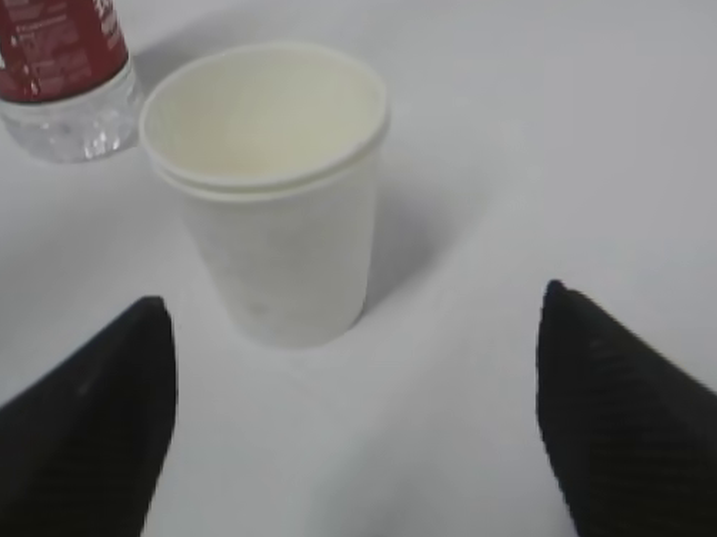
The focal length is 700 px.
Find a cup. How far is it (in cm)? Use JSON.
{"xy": [269, 189], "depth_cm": 19.2}
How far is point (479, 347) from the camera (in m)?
0.244
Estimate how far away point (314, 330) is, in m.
0.241
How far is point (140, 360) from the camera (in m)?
0.101
